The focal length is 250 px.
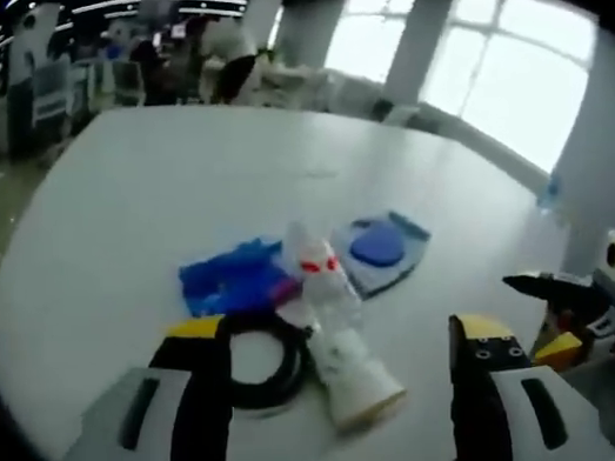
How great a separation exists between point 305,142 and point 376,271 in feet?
1.671

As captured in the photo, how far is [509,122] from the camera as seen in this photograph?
5.231 feet

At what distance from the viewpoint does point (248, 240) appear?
358mm

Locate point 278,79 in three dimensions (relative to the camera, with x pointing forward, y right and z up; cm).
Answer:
(319.2, -49.5, 219.9)

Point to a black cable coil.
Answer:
[260,362]

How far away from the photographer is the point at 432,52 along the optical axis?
2.071m

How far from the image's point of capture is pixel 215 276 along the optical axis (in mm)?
260

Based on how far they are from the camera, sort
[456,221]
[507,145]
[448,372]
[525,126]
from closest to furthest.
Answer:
1. [448,372]
2. [456,221]
3. [525,126]
4. [507,145]

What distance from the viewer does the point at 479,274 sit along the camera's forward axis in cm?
40.1

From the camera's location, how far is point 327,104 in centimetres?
237.9

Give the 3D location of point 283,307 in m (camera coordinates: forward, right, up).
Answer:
(0.284, -0.029, -0.090)

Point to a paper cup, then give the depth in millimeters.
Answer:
(360, 381), 171 millimeters

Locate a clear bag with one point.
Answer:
(379,248)

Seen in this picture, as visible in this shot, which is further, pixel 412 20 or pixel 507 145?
pixel 412 20

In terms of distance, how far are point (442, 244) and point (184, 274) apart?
1.518ft

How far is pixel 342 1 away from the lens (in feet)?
10.228

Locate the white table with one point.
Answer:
(117, 195)

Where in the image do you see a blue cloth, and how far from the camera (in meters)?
(232, 278), 0.273 meters

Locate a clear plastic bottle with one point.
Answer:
(319,272)

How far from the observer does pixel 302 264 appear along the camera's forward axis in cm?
28.4

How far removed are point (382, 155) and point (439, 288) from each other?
577 millimetres

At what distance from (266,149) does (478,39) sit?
2.726 metres

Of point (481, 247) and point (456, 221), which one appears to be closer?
point (481, 247)
